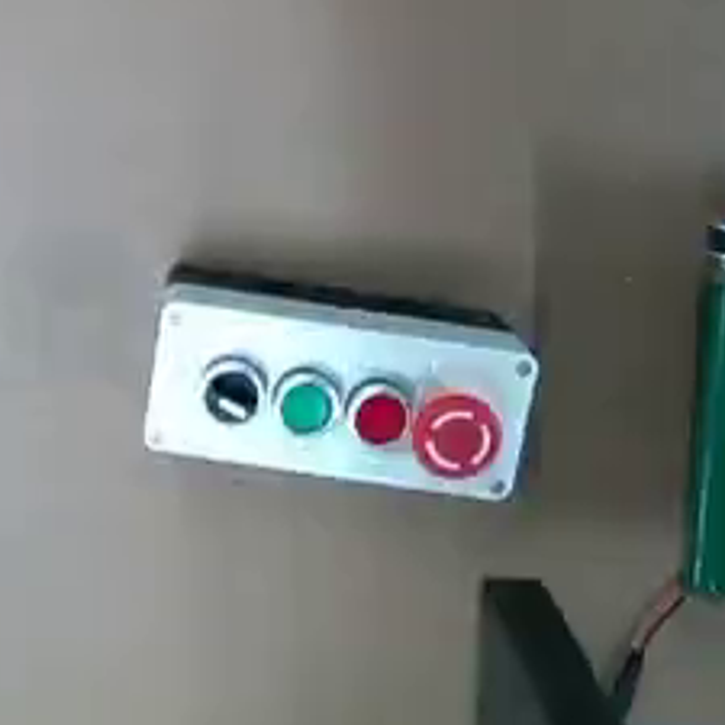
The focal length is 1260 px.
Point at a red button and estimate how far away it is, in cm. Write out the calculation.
Pixel: (455, 433)
Edges: (414, 436), (501, 436)
Span in pixels = 501 − 414 = 87 px
Real span ≈ 3.8 cm
Depth = focal length × real span / span in pixels = 1260 × 3.8 / 87 = 55.0 cm
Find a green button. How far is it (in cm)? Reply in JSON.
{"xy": [304, 407], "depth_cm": 55.3}
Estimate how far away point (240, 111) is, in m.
0.61
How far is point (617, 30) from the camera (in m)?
0.60
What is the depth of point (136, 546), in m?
0.65
